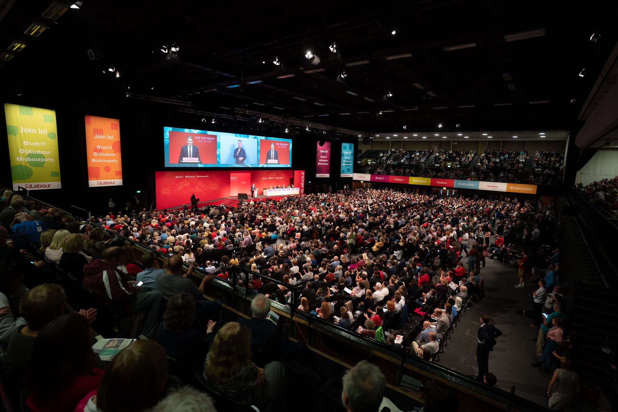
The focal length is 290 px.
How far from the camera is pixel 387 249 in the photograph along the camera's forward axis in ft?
35.4

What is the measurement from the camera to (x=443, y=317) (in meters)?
5.42

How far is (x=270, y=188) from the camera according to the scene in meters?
23.6

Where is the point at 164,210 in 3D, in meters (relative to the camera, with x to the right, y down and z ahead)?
(-7.22, 0.25, 14.66)

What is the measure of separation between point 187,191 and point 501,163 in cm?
2569

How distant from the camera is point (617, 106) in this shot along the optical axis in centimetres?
607

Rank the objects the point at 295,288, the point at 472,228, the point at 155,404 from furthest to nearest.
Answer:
1. the point at 472,228
2. the point at 295,288
3. the point at 155,404

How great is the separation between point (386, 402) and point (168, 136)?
57.4ft

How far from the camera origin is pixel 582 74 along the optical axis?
7.97 m

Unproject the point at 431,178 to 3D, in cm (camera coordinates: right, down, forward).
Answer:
(1134, -257, 2736)

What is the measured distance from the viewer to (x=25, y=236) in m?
4.36

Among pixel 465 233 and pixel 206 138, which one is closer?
pixel 465 233

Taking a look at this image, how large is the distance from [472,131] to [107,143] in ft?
75.0

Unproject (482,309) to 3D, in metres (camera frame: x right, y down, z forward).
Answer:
(4.44, 2.64, 7.52)

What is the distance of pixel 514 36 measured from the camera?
5.95 m

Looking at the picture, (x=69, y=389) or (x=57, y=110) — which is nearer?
(x=69, y=389)

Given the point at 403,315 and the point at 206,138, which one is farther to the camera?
the point at 206,138

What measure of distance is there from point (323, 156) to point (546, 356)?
77.7 feet

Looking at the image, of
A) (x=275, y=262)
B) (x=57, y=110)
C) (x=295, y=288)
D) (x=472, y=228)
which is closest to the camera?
(x=295, y=288)

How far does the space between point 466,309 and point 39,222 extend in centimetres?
903

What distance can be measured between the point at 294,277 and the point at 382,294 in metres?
2.02

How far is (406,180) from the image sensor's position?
28.8 metres

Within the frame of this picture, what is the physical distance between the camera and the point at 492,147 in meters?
29.3
